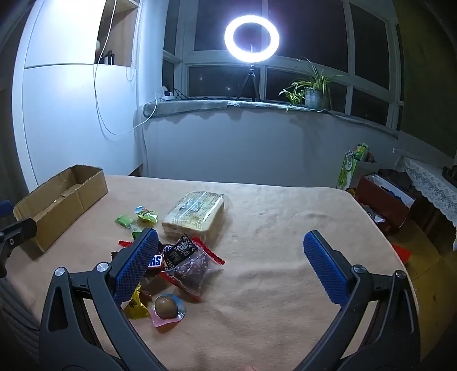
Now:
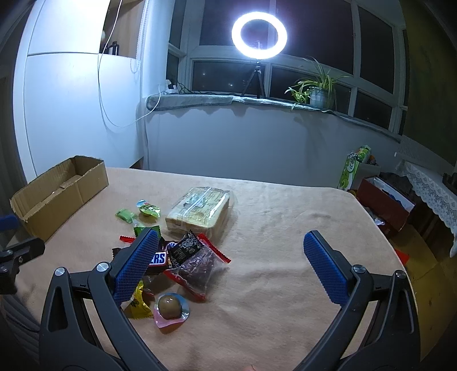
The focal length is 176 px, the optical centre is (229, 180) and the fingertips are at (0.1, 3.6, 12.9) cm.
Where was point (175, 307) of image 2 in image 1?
[170, 307]
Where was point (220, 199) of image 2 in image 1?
[214, 203]
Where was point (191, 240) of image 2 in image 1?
[185, 243]
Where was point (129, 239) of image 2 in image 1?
[128, 243]
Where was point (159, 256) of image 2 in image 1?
[155, 258]
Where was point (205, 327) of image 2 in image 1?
[200, 327]
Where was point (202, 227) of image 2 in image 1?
[196, 231]
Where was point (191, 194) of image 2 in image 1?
[186, 199]
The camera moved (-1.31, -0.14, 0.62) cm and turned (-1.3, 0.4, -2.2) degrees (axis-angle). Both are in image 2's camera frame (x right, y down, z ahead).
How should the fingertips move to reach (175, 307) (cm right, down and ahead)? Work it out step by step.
Match in image 1: (170, 307)
Lens distortion: too large to triangulate
Estimated depth ≈ 14.9 cm
Right of the camera ≈ -6.0 cm
Down from the camera ≈ 13.9 cm
Offset = (right, down, depth) - fingertips = (-6.0, 13.9, 14.9) - (0.1, 3.6, 12.9) = (-6.1, 10.3, 2.0) cm
If I closed now, would that point be between the fingertips? no
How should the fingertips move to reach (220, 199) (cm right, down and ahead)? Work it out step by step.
Match in image 1: (214, 203)
Lens distortion: small
Without the rotation = (214, 203) rotated by (1.3, -0.4, 2.2) degrees = (212, 198)
Disparity in x = 212 - 220 = -8 px, too small to triangulate
Estimated depth ≈ 30.0 cm
Right of the camera = (x - centre x) × depth / focal length = (220 - 229) × 30.0 / 176 = -1.5 cm
Down from the camera = (y - centre y) × depth / focal length = (199 - 180) × 30.0 / 176 = 3.2 cm
Offset = (right, down, depth) - fingertips = (-1.5, 3.2, 30.0) - (0.1, 3.6, 12.9) = (-1.6, -0.4, 17.1) cm
If I closed now, would that point be between the fingertips? no
